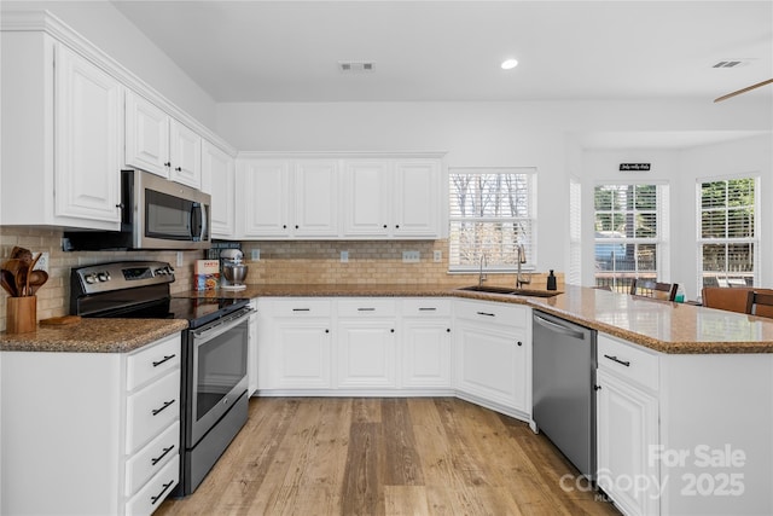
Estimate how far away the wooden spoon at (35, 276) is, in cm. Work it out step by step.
Edges: (41, 252), (33, 295)
Real span across the view ≈ 18.5 cm
Apparent span = sqrt((41 - 33)^2 + (295 - 252)^2) = 44 px
Focal length ≈ 390 px
Depth = focal length * real span / apparent span = 390 * 18.5 / 44 = 164.0 cm
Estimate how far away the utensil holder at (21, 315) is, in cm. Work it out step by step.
Edges: (21, 296), (21, 334)
Real span across the view ≈ 15.7 cm
Apparent span = 334 - 296 = 38 px
Depth = focal length * real span / apparent span = 390 * 15.7 / 38 = 161.1 cm
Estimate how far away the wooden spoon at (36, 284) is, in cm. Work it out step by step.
Edges: (35, 270), (35, 295)
Real span across the view ≈ 10.8 cm
Apparent span = 295 - 270 = 25 px
Depth = focal length * real span / apparent span = 390 * 10.8 / 25 = 168.5 cm
